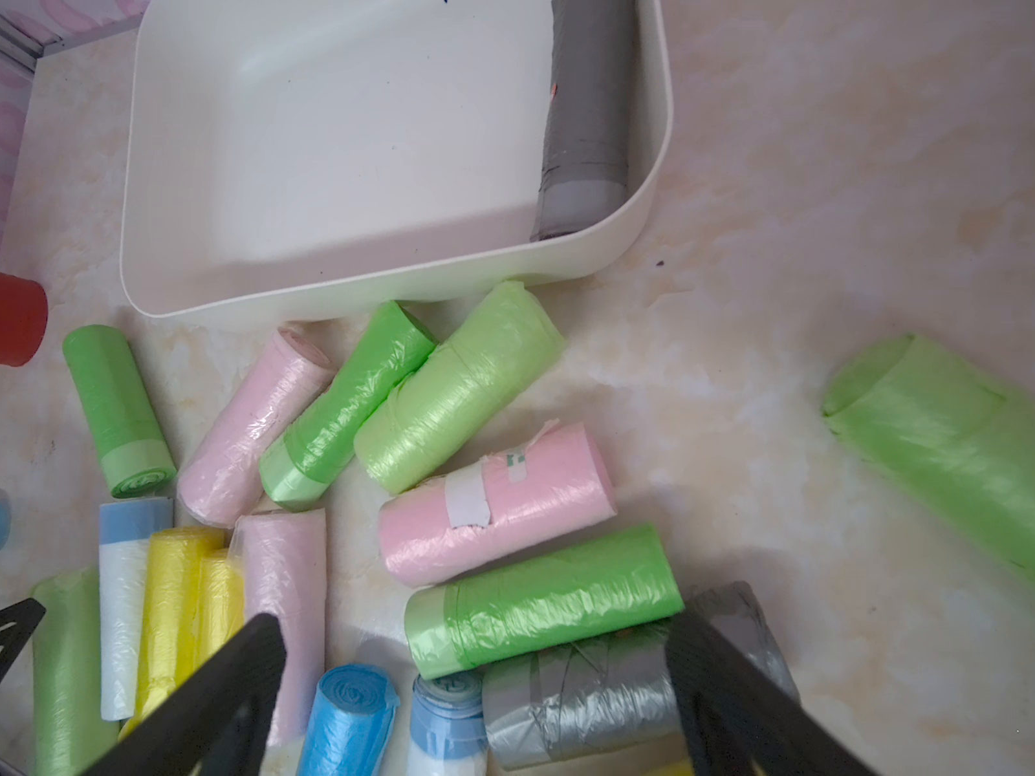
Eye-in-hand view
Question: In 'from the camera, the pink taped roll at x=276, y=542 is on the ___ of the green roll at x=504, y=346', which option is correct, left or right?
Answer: left

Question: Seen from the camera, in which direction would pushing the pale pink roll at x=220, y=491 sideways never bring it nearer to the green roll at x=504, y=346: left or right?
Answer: left

